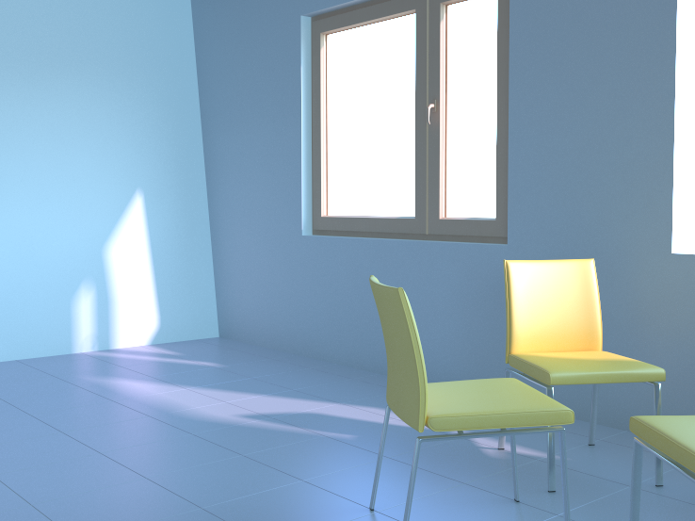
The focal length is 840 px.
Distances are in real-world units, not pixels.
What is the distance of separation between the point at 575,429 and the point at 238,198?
2744 mm

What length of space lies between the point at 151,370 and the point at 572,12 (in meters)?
2.75

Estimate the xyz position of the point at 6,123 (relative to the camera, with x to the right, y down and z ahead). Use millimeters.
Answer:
(-1990, -796, 4763)

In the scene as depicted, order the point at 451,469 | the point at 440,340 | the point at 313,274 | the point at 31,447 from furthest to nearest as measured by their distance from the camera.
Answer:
the point at 313,274
the point at 440,340
the point at 31,447
the point at 451,469

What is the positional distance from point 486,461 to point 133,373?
85.6 inches

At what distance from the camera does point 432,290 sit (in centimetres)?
412

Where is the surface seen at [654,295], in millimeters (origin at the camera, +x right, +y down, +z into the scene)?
(1171, 133, 3258)

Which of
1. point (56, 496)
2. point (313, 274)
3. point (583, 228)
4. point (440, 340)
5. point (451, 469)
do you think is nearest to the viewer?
point (56, 496)

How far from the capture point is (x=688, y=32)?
3.20 m

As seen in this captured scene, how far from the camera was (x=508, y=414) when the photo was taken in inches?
85.4

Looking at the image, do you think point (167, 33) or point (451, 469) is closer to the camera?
point (451, 469)

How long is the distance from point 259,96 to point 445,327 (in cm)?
198

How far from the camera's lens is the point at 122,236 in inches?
205

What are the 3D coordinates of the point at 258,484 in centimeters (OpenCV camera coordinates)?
(-29, 73, 271)

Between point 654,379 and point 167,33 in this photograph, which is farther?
point 167,33

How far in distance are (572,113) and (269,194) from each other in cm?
214

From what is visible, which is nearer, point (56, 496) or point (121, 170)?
point (56, 496)

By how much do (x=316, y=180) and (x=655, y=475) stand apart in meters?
2.66

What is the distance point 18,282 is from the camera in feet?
15.6

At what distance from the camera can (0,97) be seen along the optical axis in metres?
4.75

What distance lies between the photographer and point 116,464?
2.90 m

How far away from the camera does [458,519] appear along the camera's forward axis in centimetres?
243

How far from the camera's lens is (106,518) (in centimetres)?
240
